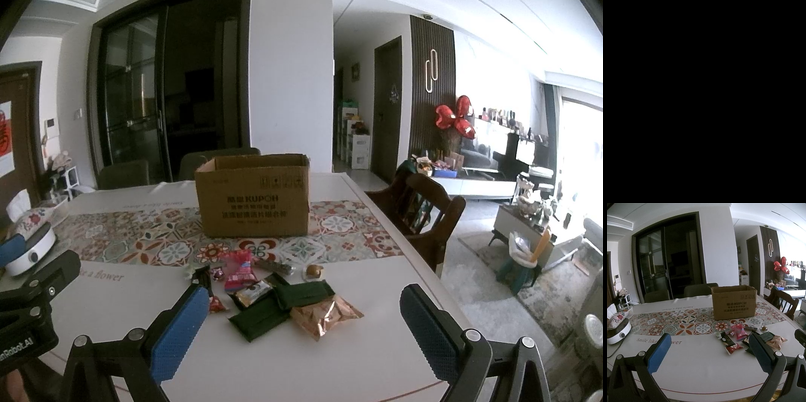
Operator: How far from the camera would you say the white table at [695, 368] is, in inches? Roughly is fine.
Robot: 9 in
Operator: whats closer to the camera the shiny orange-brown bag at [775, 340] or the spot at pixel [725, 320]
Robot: The shiny orange-brown bag at [775, 340]
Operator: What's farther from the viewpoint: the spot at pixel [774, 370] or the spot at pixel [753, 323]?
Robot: The spot at pixel [753, 323]
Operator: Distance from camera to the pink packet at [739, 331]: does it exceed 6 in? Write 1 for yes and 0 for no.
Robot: 1
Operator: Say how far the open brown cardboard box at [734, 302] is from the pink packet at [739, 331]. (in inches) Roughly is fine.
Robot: 6 in
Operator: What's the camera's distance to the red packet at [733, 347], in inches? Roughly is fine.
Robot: 11 in
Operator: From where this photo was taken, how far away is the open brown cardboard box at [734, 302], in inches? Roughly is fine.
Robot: 18 in
